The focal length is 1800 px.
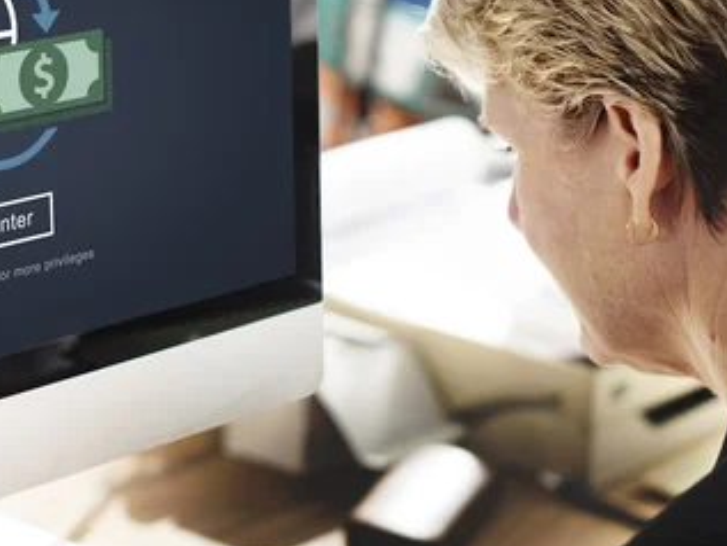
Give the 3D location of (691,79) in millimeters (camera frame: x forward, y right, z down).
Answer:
(1027, 185, -109)

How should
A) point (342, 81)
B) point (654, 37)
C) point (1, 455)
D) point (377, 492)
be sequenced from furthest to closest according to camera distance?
point (342, 81) → point (377, 492) → point (1, 455) → point (654, 37)

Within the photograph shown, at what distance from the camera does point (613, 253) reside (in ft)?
3.70

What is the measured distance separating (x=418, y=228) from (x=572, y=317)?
0.69 ft

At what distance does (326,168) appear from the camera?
70.5 inches

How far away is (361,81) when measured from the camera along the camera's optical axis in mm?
2346

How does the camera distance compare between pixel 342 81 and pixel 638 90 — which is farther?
pixel 342 81

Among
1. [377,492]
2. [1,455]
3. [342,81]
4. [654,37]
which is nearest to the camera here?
[654,37]

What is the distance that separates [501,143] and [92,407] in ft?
1.17

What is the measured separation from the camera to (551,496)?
1597 mm

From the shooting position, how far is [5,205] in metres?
1.21

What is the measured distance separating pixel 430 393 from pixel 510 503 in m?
0.16

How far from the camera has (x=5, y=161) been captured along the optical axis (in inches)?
47.3

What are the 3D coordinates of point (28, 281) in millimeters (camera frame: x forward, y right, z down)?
(1242, -232, 6)

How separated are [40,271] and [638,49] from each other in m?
0.45

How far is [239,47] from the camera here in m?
1.32

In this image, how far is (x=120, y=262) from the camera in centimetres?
129

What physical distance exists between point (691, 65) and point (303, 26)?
1.33ft

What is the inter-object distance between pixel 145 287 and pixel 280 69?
19 centimetres

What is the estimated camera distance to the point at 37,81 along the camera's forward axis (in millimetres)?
1200

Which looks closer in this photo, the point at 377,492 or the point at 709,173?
the point at 709,173

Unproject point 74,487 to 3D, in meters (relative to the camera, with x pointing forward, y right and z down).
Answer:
(1.56, -0.25, 0.19)
